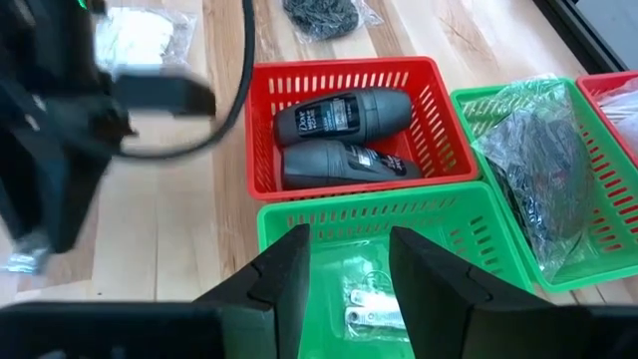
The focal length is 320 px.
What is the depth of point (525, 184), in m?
0.180
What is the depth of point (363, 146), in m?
0.264
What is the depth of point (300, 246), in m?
0.086
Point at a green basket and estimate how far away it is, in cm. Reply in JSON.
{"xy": [451, 212], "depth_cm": 23.5}
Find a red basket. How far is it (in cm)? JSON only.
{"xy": [289, 83], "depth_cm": 26.2}
